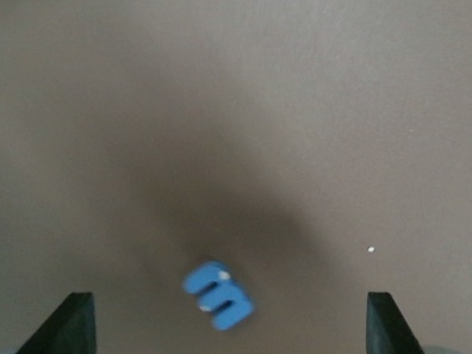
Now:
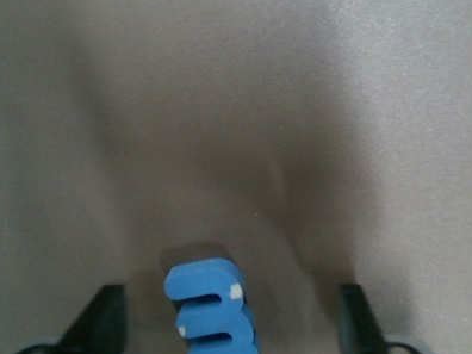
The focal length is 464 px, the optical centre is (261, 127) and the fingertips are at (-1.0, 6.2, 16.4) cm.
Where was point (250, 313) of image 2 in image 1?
[236, 284]
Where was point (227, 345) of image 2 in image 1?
[232, 306]
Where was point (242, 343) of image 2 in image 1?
[240, 302]
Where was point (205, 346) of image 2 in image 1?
[221, 312]
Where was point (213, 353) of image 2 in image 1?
[227, 313]
